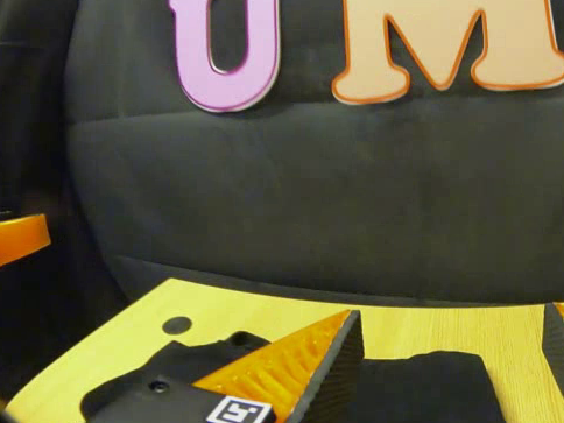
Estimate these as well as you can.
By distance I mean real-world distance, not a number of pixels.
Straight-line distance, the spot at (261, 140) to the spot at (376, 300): 362 millimetres.
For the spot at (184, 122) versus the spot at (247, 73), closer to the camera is the spot at (247, 73).
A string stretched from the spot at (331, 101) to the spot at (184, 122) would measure 319 millimetres.
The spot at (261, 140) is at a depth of 651 millimetres.
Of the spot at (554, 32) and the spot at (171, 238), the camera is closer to the spot at (554, 32).
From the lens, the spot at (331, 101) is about 567 millimetres away.
